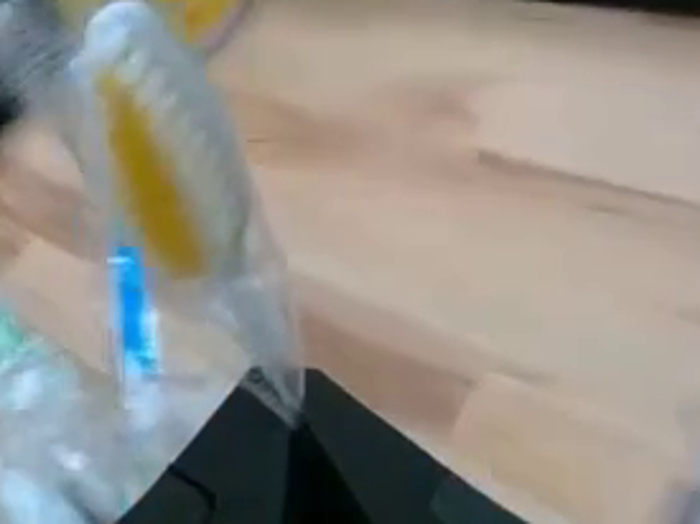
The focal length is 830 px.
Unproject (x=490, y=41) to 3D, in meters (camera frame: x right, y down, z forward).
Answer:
(0.067, -0.109, 0.426)

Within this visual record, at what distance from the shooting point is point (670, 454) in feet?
0.931

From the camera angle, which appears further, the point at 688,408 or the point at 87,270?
the point at 87,270

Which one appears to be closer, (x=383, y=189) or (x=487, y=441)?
(x=487, y=441)

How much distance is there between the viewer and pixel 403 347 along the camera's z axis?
33.7 cm

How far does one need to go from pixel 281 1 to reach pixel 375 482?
0.472 metres

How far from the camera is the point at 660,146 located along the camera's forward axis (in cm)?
35.7

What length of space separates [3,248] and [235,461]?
1.403ft

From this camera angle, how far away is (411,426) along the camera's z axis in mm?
316

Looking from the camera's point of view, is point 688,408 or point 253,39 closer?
point 688,408

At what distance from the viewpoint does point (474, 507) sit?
70 millimetres

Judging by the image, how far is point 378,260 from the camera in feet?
1.202

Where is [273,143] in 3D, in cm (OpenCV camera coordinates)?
(-4.2, -6.3, 43.5)

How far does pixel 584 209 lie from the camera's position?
350 mm

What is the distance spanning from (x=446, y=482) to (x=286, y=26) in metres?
0.448

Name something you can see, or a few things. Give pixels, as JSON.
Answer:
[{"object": "orange-headed toothbrush", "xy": [146, 169]}]

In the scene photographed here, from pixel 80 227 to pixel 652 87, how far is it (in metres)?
0.291

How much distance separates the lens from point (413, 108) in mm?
415
